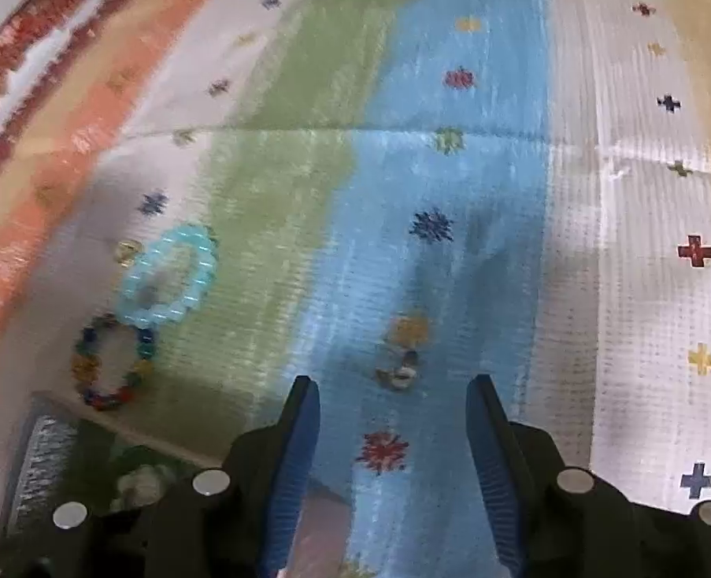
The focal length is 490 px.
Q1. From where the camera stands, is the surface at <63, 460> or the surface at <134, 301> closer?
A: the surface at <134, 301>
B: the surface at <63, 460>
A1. B

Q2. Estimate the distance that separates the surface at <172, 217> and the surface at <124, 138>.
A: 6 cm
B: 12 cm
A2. B

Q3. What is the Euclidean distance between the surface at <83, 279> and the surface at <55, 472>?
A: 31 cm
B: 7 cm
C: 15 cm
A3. C

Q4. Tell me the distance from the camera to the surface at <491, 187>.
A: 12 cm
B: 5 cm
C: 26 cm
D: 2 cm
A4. C

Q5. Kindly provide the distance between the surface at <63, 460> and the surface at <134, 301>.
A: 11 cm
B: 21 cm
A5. A

